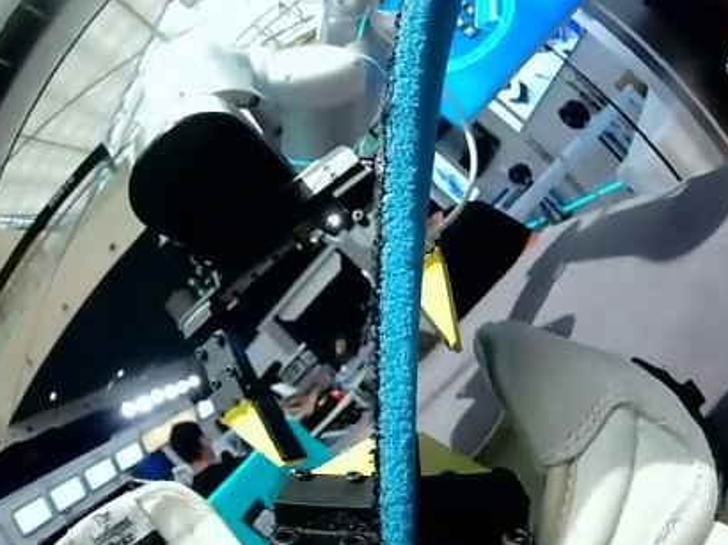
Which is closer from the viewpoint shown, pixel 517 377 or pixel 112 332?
pixel 517 377

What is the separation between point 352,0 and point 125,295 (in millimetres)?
6602

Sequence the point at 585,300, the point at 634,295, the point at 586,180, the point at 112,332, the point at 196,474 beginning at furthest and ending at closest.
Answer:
the point at 112,332 → the point at 586,180 → the point at 196,474 → the point at 585,300 → the point at 634,295

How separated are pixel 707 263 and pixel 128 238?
6670 mm

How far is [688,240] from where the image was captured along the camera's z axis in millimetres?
229

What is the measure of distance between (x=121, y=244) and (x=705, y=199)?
6696mm

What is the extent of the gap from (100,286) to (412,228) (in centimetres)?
705.6

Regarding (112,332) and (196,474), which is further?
(112,332)

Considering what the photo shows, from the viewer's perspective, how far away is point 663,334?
188 mm

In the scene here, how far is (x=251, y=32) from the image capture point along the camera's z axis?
195.72 inches

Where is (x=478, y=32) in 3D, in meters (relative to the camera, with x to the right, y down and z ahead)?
(0.426, -0.965, 1.226)

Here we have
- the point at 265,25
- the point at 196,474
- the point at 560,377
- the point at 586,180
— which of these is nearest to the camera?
the point at 560,377

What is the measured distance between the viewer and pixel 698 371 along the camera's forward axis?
0.442 ft

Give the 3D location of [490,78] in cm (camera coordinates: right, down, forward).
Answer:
(47.5, -76.6, 127.1)

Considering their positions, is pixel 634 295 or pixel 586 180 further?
pixel 586 180

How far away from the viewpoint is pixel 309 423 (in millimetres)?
1992

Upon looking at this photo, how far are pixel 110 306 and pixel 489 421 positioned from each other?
677.5 centimetres

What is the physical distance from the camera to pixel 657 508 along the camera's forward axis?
52mm

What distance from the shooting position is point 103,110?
475.2 centimetres

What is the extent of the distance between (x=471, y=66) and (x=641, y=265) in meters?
1.301

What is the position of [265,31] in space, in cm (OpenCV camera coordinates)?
(-167.4, -387.0, 499.8)

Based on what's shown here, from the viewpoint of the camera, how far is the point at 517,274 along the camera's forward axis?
0.755 meters

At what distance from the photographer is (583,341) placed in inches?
11.29
